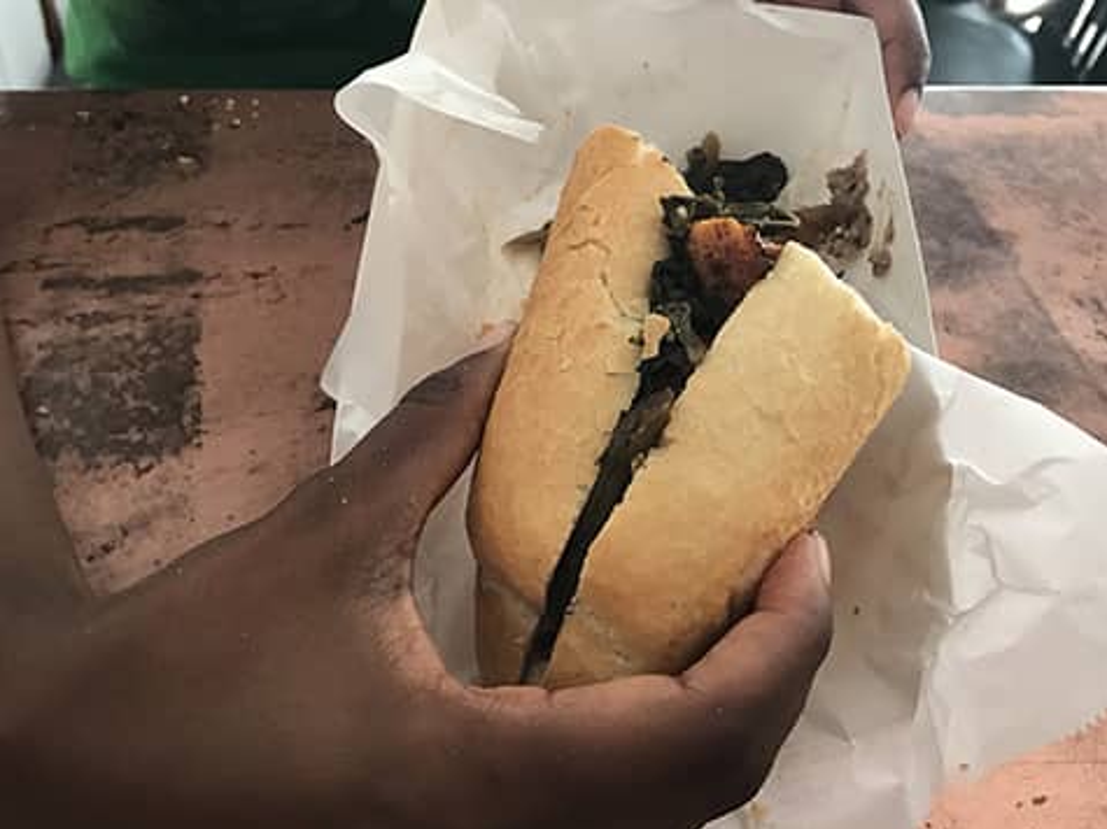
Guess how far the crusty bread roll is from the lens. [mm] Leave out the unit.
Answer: 606
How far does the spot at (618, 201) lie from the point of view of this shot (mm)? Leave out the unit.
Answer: 658
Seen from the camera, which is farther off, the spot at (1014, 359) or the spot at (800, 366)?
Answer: spot at (1014, 359)
